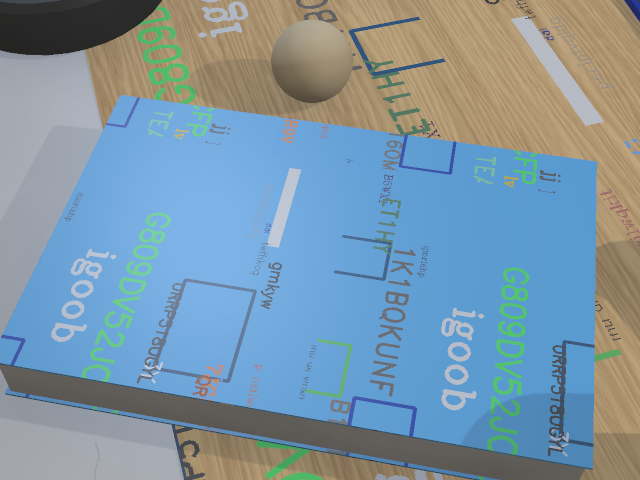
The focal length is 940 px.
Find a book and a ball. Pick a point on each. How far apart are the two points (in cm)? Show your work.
Book: at (322, 292), depth ≈ 39.3 cm
Ball: at (312, 61), depth ≈ 47.2 cm
Gap in the image plane ≈ 11.1 cm
Depth gap = 47.2 - 39.3 = 7.9 cm
Distance = √(gap in the image plane² + depth gap²) = √(11.1² + 7.9²) = 13.6 cm
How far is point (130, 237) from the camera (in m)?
0.41
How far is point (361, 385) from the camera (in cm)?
36.4
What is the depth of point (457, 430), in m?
0.35
